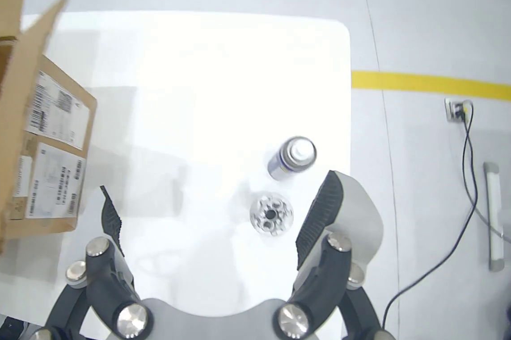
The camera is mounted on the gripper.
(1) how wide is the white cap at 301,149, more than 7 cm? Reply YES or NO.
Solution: NO
